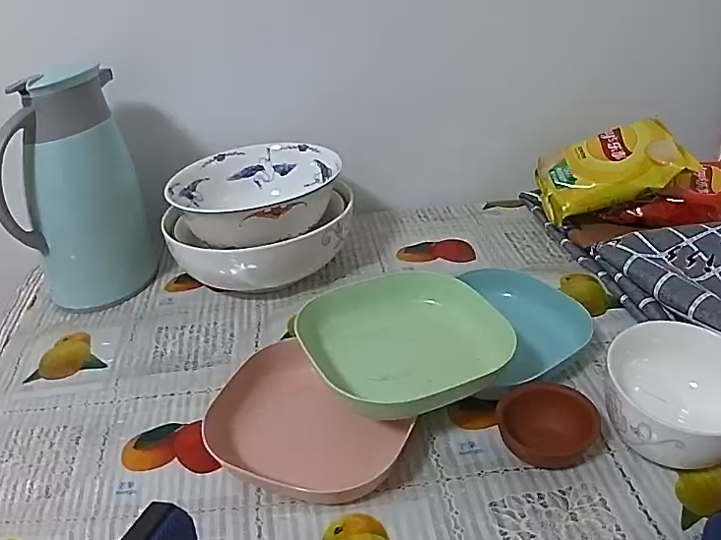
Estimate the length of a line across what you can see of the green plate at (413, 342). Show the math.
Real size ≈ 13.8 cm
Edge pixels: (317, 369), (499, 313)
Size in the image = √((499 − 317)² + (369 − 313)²) = 190 px
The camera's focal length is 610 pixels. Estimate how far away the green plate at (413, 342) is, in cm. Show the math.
Distance = focal length × real size ÷ size in the image = 610 × 13.8 ÷ 190 = 44.3 cm
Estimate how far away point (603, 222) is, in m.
0.680
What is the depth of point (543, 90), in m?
0.704
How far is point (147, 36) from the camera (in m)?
0.537
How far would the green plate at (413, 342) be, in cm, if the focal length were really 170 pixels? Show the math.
Distance = focal length × real size ÷ size in the image = 170 × 13.8 ÷ 190 = 12.3 cm
